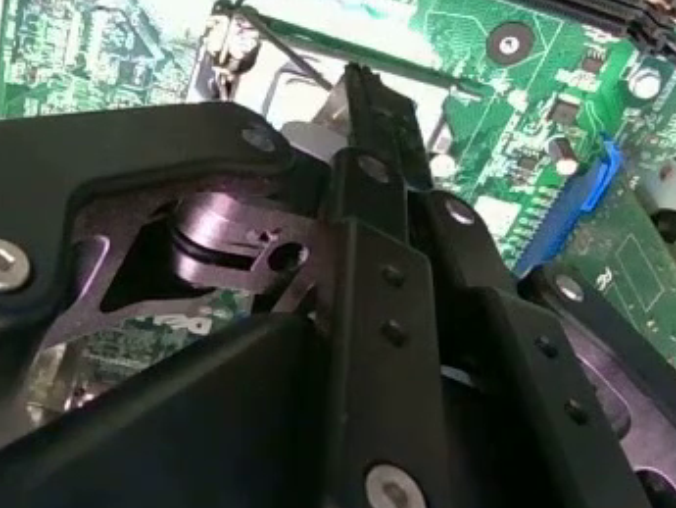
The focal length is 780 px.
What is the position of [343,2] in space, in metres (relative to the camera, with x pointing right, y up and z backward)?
(0.001, 0.062, -0.186)

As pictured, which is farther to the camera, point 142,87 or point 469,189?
point 469,189

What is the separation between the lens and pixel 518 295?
0.409 ft

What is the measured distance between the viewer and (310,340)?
9.0cm

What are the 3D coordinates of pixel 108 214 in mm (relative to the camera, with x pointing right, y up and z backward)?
(-28, 5, -93)

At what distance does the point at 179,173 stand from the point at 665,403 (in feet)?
0.237

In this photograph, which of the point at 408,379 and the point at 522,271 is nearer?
the point at 408,379

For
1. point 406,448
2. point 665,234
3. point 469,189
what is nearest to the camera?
point 406,448

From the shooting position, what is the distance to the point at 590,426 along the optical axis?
3.49 inches

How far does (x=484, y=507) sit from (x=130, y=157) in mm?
57

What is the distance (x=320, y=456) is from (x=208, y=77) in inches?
5.73

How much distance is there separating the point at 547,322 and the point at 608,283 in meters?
0.101

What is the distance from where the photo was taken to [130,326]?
0.258 metres

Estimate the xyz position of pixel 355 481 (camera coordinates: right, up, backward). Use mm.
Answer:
(1, -19, -67)

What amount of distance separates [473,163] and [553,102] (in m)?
0.028

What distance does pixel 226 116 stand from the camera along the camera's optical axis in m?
0.115

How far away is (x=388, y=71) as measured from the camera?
0.635ft

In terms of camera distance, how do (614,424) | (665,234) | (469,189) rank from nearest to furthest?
(614,424)
(665,234)
(469,189)

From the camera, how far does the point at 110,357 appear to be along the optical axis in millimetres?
266

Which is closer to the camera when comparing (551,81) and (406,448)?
(406,448)

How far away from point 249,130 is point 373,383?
0.168 ft

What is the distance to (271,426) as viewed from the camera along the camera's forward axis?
0.255ft

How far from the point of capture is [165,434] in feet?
0.231
